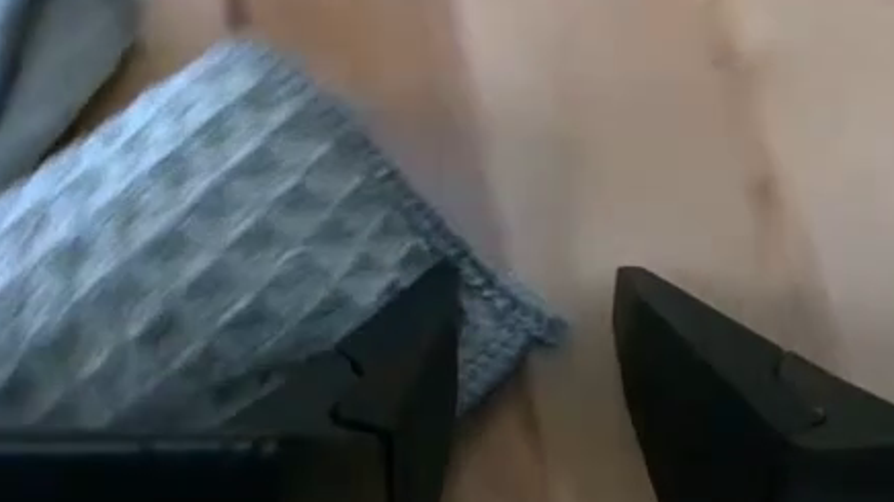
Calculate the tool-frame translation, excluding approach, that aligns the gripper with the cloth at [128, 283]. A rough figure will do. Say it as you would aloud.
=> Left by fifty-six millimetres / up by fourteen millimetres
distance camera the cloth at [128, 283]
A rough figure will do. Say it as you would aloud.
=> Eighty-five millimetres
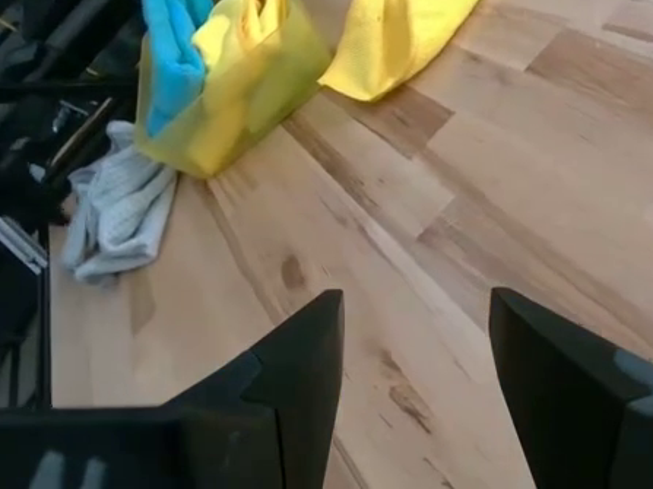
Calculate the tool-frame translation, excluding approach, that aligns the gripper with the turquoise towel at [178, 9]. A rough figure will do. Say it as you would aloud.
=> Left by one hundred ninety-four millimetres / up by ninety-three millimetres
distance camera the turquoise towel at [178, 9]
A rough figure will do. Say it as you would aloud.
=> Four hundred forty millimetres
